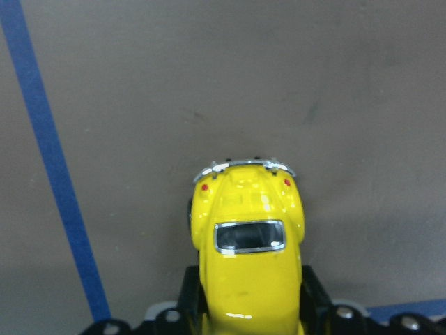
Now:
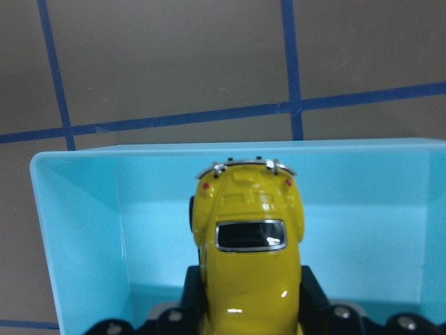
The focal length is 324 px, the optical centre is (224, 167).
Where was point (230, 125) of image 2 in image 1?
out of view
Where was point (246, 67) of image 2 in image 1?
[15, 286]
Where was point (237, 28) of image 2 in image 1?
out of view
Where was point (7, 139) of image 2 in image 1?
out of view
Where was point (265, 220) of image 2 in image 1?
moved
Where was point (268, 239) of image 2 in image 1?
moved
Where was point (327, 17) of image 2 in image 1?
[140, 215]
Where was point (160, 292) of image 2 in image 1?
out of view
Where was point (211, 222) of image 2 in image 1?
moved
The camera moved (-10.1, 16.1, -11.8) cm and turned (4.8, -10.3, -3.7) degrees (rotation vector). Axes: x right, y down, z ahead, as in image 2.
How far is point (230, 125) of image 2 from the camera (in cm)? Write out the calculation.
In image 1: out of view, so can't triangulate
Estimated depth ≈ 31.0 cm
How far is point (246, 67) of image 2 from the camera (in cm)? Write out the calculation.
In image 1: (15, 286)
Lens distortion: small
With the camera's turn undone = (15, 286) rotated by (-4.8, 10.3, 3.7) degrees = (77, 294)
Shift in y = 294 - 67 = 227 px
Pixels from centre = 294 - 167 = 127 px
Depth = (focal length · move down - pixels from centre · move ahead) / shift = (324 · 16.1 - 127 · (-11.8)) / 227 = (5216.4 - (-1498.6)) / 227 = 6715 / 227 = 29.6 cm
